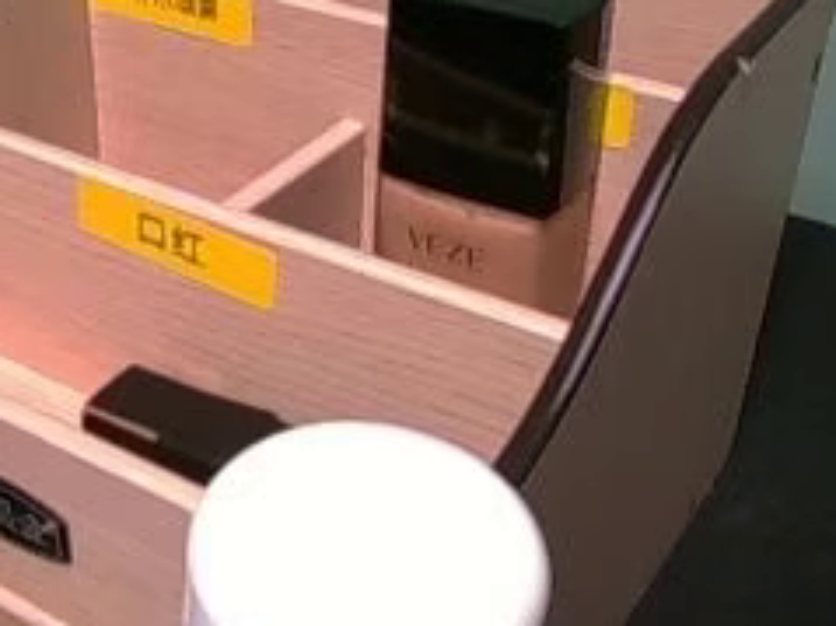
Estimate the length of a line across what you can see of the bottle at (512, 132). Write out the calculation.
True size ≈ 4.0 cm
Edge pixels: (383, 121), (592, 139)
Apparent size = √((592 - 383)² + (139 - 121)²) = 210 px
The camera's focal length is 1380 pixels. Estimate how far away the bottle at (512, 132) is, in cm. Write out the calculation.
Depth = focal length · true size / apparent size = 1380 · 4.0 / 210 = 26.3 cm
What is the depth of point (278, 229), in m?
0.26
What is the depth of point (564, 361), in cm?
22.4
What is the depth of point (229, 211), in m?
0.27
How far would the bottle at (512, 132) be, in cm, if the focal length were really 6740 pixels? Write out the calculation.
Depth = focal length · true size / apparent size = 6740 · 4.0 / 210 = 128.4 cm
